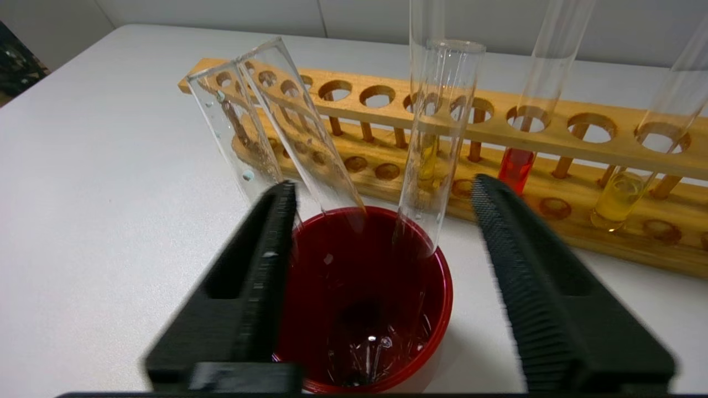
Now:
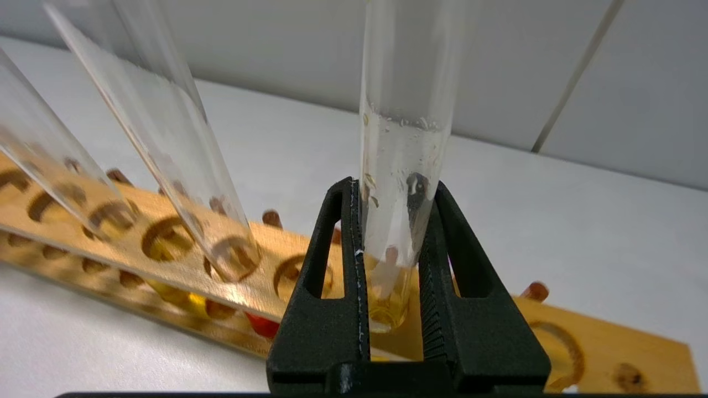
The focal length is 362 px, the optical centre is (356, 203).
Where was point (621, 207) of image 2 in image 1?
out of view
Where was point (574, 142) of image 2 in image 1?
out of view
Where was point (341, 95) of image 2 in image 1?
[522, 36]
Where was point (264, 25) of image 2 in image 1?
out of view
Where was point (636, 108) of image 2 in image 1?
out of view
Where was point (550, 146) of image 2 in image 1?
out of view
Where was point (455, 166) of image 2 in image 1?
[646, 88]
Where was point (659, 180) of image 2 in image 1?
out of view
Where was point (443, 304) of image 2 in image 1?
on the gripper
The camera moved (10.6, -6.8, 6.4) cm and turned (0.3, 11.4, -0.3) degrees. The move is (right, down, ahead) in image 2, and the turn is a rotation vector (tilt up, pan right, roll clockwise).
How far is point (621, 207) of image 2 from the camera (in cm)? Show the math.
Match in image 1: out of view, so can't triangulate
Depth by eye ≈ 26.9 cm
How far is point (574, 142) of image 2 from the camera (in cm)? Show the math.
Match in image 1: out of view, so can't triangulate
Depth by eye ≈ 28.0 cm
